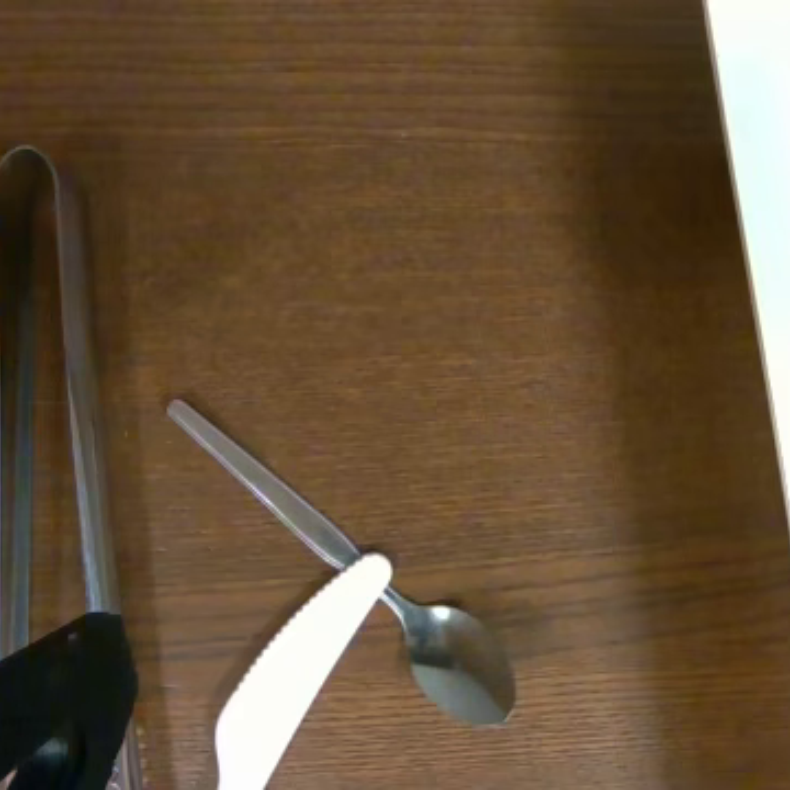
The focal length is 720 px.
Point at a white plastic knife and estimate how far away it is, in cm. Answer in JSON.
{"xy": [264, 712], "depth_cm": 21.7}
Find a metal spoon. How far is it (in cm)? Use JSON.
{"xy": [464, 676], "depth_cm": 20.9}
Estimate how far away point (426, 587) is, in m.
0.226
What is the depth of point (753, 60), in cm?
19.6
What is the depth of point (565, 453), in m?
0.232
